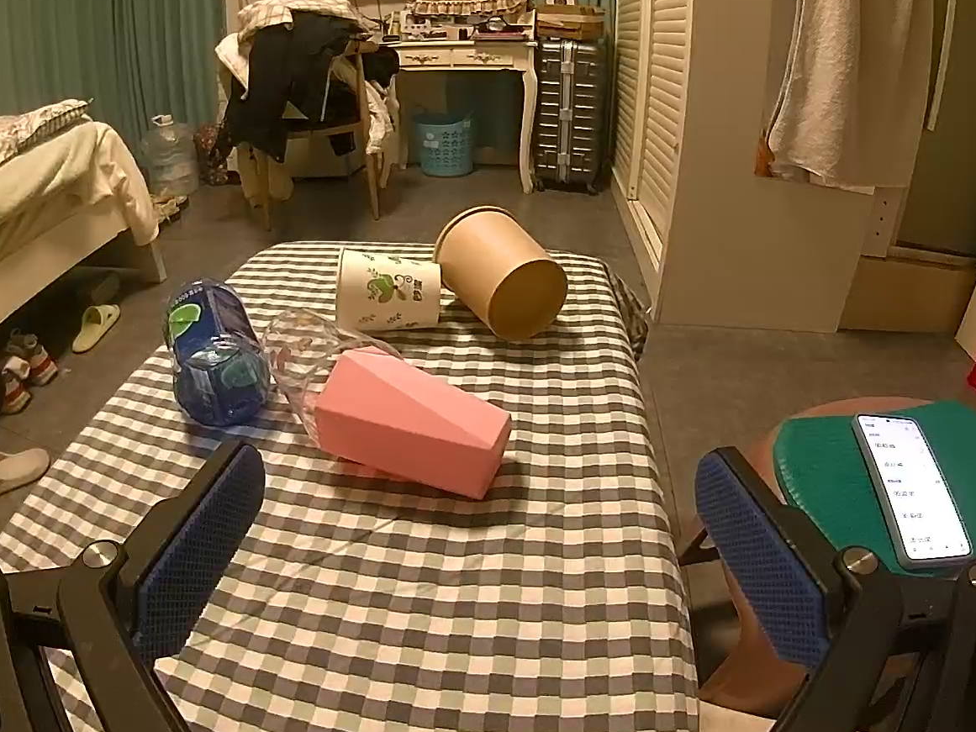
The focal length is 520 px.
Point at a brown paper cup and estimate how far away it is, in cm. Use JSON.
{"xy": [503, 271], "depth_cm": 38.2}
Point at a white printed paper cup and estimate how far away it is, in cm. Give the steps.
Location: (389, 289)
Endpoints: (336, 290), (440, 297)
Apparent span = sqrt((440 - 336)^2 + (297 - 290)^2) = 104 px
True span ≈ 8.2 cm
Depth = focal length * true span / apparent span = 520 * 8.2 / 104 = 41.0 cm
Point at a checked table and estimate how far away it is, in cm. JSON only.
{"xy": [448, 615], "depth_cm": 20.8}
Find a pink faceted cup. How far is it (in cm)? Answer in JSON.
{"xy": [410, 422], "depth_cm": 25.7}
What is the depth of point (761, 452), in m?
0.374
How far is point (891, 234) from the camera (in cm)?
118.9
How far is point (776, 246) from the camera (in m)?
1.235
